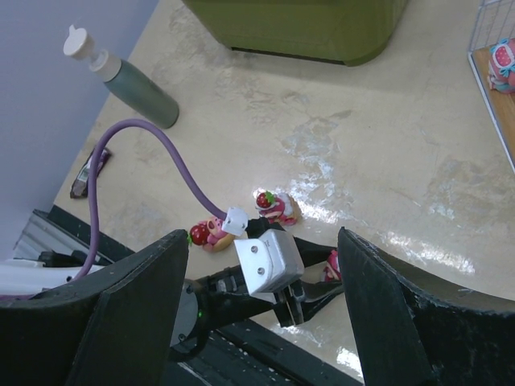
**Which way should I jog the tool to line it up with the red strawberry @ x=199, y=232, left or right?
[1] left [2] right**
1

**Which way should I jog the tool to line it up with the pink bear toy @ x=501, y=64, left or right?
[1] left [2] right**
2

**How far is the pink bear toy @ x=501, y=64 from where the picture was taken?
[1] 22.0 cm [2] 34.8 cm**
2

**Distance the end effector must still advance to come level with the red strawberry @ x=199, y=232?
[1] 17.3 cm [2] 29.7 cm**
1

